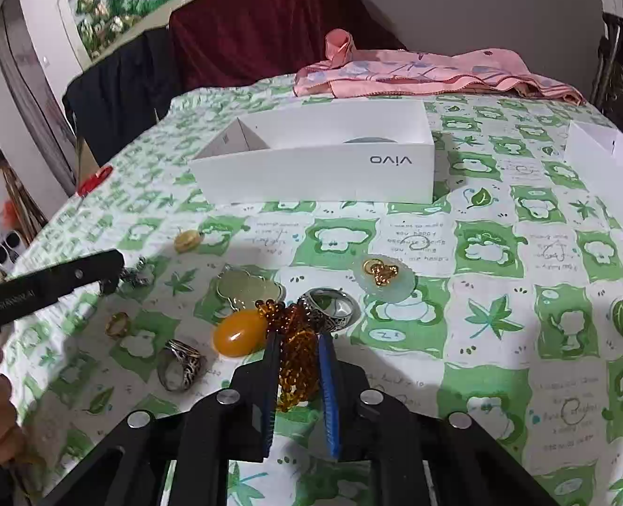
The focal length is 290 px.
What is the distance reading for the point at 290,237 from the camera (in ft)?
0.61

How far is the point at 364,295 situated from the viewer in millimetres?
145

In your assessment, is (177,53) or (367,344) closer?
(367,344)

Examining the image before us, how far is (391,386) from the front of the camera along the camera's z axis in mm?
109

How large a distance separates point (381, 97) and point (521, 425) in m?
0.39

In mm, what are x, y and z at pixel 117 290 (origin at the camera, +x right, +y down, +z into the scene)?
(-152, 28, 189)

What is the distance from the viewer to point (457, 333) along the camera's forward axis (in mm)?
117

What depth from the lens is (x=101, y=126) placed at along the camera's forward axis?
77.3cm

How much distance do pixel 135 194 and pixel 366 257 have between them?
299 millimetres

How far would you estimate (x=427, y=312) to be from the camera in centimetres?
12.9

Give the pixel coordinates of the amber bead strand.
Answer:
(295, 362)

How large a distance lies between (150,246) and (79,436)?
0.16 meters

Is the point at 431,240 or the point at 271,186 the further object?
the point at 271,186

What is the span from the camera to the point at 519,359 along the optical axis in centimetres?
9.9

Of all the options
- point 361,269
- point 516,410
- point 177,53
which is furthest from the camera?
point 177,53

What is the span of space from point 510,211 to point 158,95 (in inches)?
39.08

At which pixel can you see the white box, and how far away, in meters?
(323,174), 0.192 meters

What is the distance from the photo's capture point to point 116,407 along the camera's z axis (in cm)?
11.7

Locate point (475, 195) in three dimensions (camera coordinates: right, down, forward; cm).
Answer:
(11.5, -4.2, 17.8)
